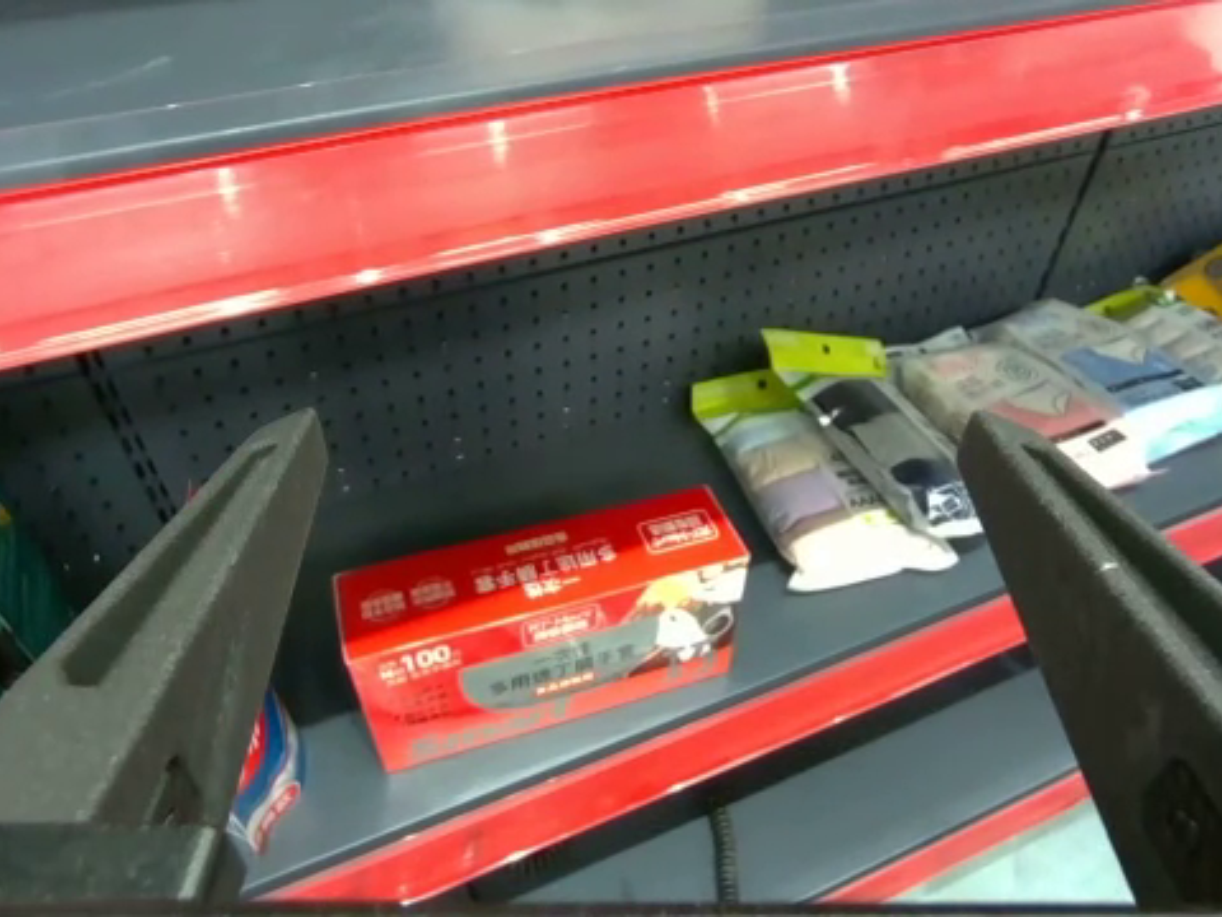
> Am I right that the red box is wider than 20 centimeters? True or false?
false
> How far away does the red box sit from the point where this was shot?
approx. 47.2 centimeters
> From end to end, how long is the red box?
approx. 23.8 centimeters
